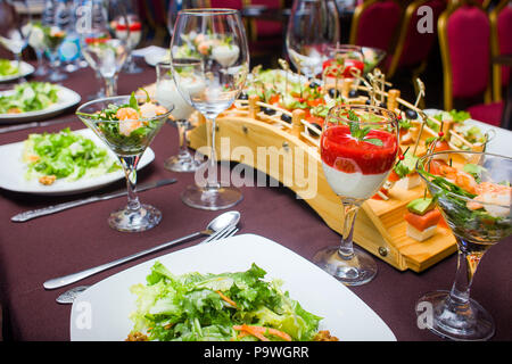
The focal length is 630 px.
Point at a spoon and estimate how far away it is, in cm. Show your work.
Position in the image: (209, 230)
Edge pixels: (46, 287), (239, 216)
Size in the image = √((239 - 46)² + (287 - 216)²) = 206 px
Actual size ≈ 20.3 cm
Depth = focal length · actual size / size in the image = 630 · 20.3 / 206 = 62.1 cm
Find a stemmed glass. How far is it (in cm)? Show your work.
Position in the image: (209, 84)
Edge pixels: (209, 9), (212, 207)
Size in the image = √((212 - 209)² + (207 - 9)²) = 198 px
Actual size ≈ 21.0 cm
Depth = focal length · actual size / size in the image = 630 · 21.0 / 198 = 66.8 cm
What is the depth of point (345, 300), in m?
0.49
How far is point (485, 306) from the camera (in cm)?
52.1
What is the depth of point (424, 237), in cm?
57.6
